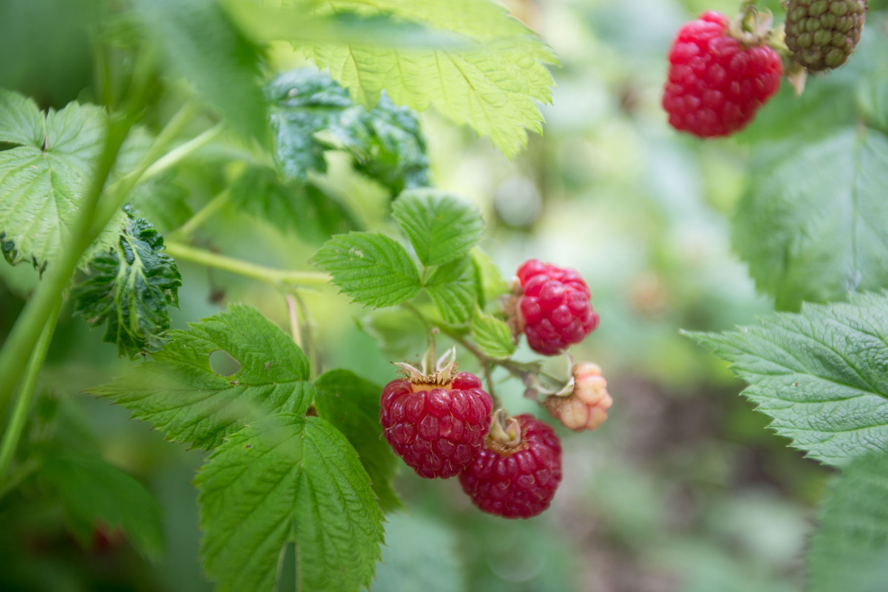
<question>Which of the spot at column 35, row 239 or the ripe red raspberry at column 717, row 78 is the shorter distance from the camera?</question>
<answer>spot at column 35, row 239</answer>
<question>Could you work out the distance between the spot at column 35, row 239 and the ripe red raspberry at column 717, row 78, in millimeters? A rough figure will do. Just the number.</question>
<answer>114</answer>
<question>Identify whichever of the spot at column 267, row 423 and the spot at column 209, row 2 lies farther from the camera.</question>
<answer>spot at column 267, row 423</answer>
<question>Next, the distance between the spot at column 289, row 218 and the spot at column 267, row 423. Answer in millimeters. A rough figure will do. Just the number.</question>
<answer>55</answer>
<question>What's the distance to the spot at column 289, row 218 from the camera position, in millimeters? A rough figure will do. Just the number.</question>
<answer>142</answer>
